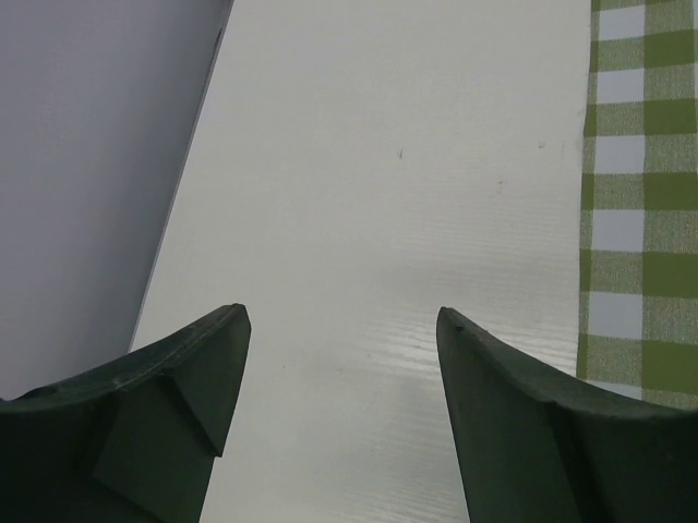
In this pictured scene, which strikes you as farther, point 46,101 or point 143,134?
point 143,134

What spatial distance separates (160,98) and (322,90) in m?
0.167

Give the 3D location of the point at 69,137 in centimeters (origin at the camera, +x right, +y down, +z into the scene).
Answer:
(-21.8, -9.8, 32.4)

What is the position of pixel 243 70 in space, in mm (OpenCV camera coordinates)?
(-99, -176, 383)

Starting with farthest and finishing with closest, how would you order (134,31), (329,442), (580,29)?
(134,31) → (580,29) → (329,442)

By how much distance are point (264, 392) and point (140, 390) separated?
217 mm

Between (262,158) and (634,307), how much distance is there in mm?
275

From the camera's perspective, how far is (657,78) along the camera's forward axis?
253 mm

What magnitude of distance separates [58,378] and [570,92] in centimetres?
42.4

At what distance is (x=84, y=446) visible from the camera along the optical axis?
0.200ft

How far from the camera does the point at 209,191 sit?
354mm

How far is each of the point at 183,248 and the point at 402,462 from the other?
0.232 meters

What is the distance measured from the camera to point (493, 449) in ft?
0.281

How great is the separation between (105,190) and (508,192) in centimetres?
31.8

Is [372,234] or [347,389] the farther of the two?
[372,234]

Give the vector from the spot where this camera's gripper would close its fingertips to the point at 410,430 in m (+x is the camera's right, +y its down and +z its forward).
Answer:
(0.037, 0.079, 0.095)

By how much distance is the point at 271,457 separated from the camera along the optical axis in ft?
0.882

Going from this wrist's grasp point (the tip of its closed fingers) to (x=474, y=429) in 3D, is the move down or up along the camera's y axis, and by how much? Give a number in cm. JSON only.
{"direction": "down", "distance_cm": 2.2}

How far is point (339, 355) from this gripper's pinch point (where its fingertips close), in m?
0.130

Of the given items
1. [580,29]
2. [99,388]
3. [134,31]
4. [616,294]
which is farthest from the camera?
[134,31]

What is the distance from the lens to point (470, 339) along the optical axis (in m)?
0.108

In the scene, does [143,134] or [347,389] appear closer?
[347,389]

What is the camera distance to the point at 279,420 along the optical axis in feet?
0.899

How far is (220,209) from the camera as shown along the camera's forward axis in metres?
0.344

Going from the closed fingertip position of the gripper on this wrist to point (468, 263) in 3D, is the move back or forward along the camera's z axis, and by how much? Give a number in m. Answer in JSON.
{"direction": "forward", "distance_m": 0.112}

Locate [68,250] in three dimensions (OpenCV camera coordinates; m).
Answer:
(-0.223, -0.012, 0.330)

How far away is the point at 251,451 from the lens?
27.4 cm
